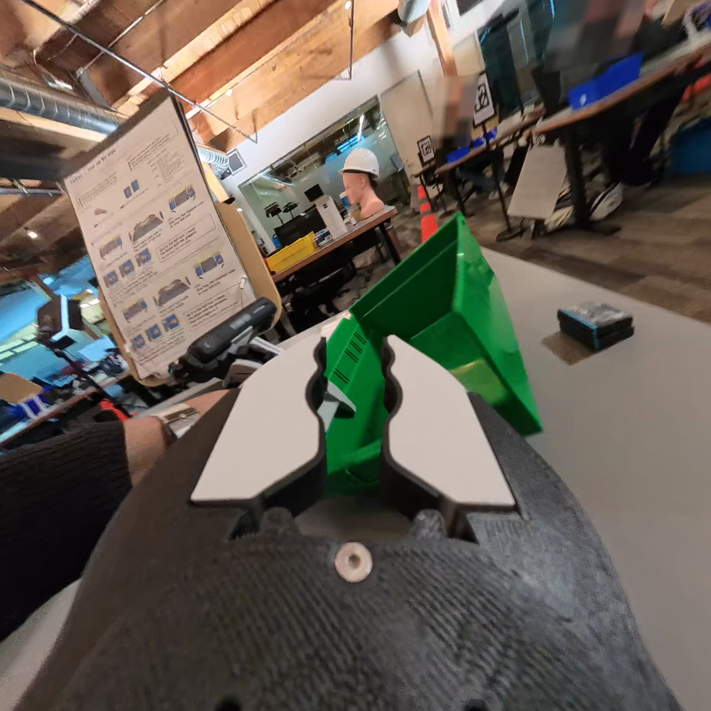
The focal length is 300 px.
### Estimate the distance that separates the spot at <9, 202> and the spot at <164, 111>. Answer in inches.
262.0

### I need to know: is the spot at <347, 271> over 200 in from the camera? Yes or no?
no

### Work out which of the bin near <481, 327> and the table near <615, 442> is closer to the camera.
bin

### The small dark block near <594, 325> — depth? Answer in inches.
11.3

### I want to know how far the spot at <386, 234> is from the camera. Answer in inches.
79.6

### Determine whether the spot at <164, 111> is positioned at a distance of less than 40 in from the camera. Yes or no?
yes

